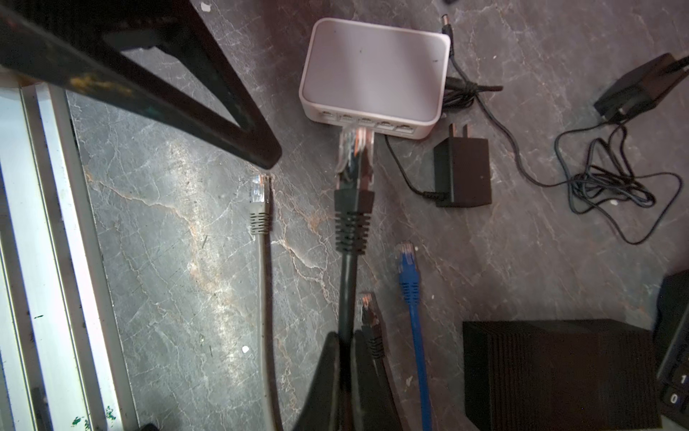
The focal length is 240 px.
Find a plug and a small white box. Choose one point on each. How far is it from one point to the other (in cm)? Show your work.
Plug: at (460, 154), depth ≈ 18.6 cm
Small white box: at (374, 74), depth ≈ 17.8 cm
Offset across the image ≈ 8.6 cm
Depth offset = 18.6 − 17.8 = 0.8 cm
Straight-line distance = √(offset across the image² + depth offset²) = √(8.6² + 0.8²) = 8.6 cm
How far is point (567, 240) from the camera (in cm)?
21.8
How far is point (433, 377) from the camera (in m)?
0.19
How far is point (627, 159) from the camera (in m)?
0.23
